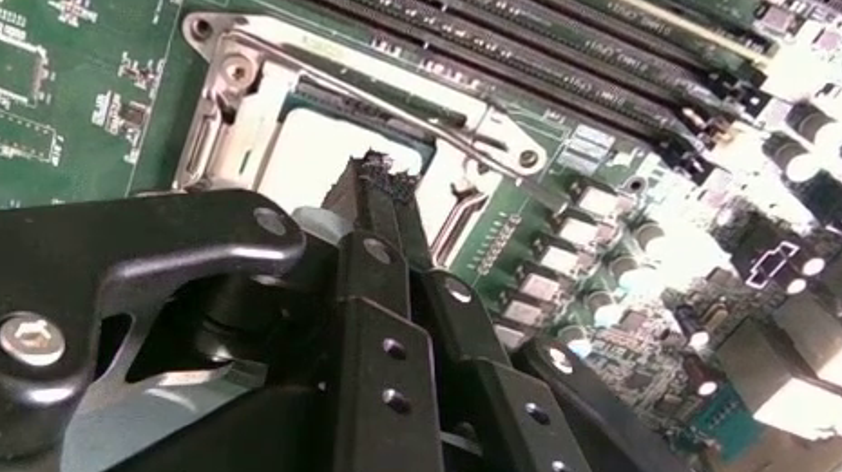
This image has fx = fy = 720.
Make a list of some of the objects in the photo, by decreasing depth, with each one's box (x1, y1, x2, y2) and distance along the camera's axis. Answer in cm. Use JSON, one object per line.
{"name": "cylindrical capacitor", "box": [683, 354, 722, 398], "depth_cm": 22.3}
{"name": "cylindrical capacitor", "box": [558, 324, 592, 358], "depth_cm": 22.2}
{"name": "cylindrical capacitor", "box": [672, 304, 710, 351], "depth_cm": 21.4}
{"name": "cylindrical capacitor", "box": [585, 291, 623, 327], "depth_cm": 21.3}
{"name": "cylindrical capacitor", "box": [608, 255, 657, 293], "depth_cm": 20.7}
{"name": "cylindrical capacitor", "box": [632, 222, 670, 260], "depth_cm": 20.1}
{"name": "cylindrical capacitor", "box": [773, 262, 809, 297], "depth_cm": 20.1}
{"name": "cylindrical capacitor", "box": [764, 136, 820, 183], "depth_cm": 18.6}

